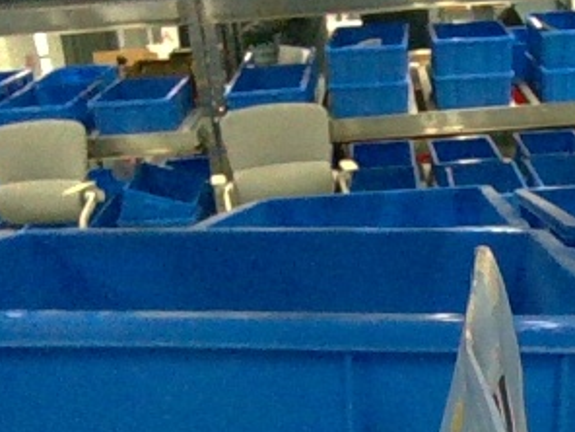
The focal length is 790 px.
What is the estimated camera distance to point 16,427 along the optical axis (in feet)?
1.301

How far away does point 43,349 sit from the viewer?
0.385 m

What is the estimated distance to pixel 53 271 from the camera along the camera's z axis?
2.662 ft

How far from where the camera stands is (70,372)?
1.266 feet

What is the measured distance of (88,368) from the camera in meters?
0.384

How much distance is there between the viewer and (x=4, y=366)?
39.2cm

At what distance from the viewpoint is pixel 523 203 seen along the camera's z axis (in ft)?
2.827

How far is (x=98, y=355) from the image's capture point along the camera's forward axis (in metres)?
0.382

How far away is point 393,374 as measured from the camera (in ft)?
1.049
